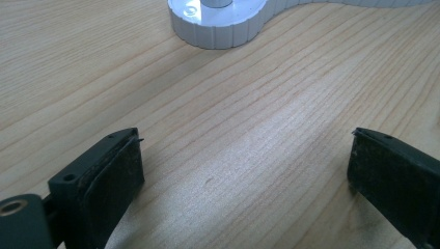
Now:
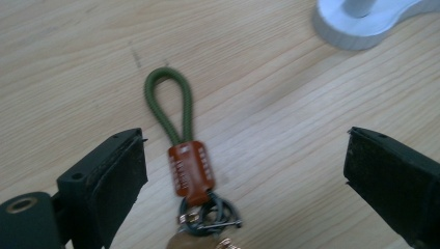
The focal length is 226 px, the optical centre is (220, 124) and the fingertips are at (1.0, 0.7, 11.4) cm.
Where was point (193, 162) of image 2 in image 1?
out of view
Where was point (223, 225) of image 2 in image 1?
out of view
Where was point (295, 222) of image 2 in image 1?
out of view
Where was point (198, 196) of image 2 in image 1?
out of view
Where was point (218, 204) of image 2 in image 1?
out of view
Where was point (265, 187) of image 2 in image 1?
out of view
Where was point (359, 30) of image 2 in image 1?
[219, 21]
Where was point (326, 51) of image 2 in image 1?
[186, 53]
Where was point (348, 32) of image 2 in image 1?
[203, 23]
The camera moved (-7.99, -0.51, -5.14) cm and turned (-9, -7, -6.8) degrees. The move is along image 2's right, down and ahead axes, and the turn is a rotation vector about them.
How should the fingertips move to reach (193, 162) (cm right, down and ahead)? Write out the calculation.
Same point in image 1: out of view, so can't triangulate
Depth by eye ≈ 14.2 cm
Right of the camera = (x − centre x) × depth / focal length = (193 − 220) × 14.2 / 226 = -1.7 cm
Down from the camera = (y − centre y) × depth / focal length = (162 − 124) × 14.2 / 226 = 2.4 cm
Offset = (right, down, depth) − fingertips = (-1.7, 2.4, 14.2) − (1.0, 0.7, 11.4) = (-2.7, 1.7, 2.8) cm
Between the fingers? no
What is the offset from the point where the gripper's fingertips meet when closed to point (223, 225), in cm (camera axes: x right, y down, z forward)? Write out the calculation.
Same point in image 1: out of view, so can't triangulate
Depth by eye ≈ 13.2 cm
Right of the camera = (x − centre x) × depth / focal length = (223 − 220) × 13.2 / 226 = 0.2 cm
Down from the camera = (y − centre y) × depth / focal length = (225 − 124) × 13.2 / 226 = 5.9 cm
Offset = (right, down, depth) − fingertips = (0.2, 5.9, 13.2) − (1.0, 0.7, 11.4) = (-0.8, 5.2, 1.8) cm
Between the fingers? no
